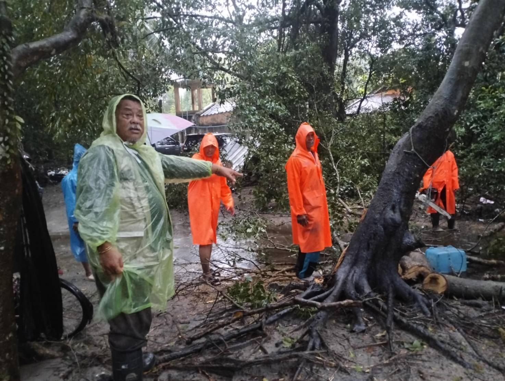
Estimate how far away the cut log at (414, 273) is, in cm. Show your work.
Opposite edges: (401, 277), (430, 269)
True span: about 32.2 cm
Span in pixels = sqrt((430 - 401)^2 + (277 - 269)^2) = 30 px
Focal length: about 410 px
Distance = focal length * true span / span in pixels = 410 * 32.2 / 30 = 440.1 cm
